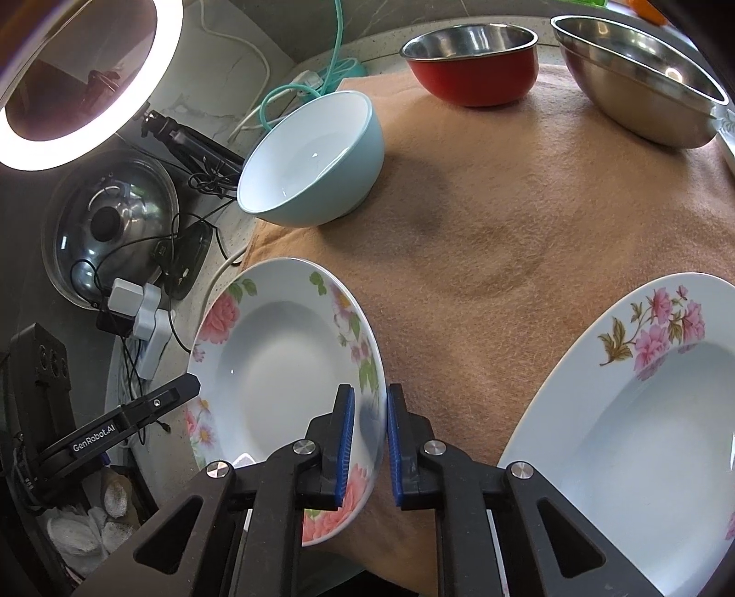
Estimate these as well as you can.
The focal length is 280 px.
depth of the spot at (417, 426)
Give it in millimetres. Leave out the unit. 91
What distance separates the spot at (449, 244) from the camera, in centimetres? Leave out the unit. 15.1
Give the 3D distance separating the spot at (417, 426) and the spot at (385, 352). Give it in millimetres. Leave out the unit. 65
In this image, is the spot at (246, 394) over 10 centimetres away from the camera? yes
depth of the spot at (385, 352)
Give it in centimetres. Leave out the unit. 15.4
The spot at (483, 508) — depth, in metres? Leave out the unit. 0.053
